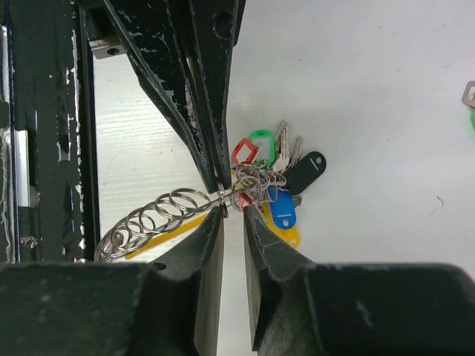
If someone wants to set a spoon beside the yellow tag seen at [291, 235] on the side opposite the gripper, which side, right or left, in the camera's view should they use?
Answer:
right
Is the strip of image to the left of the black tag seen at [310, 167] narrower than the strip to its right?
Answer:
no
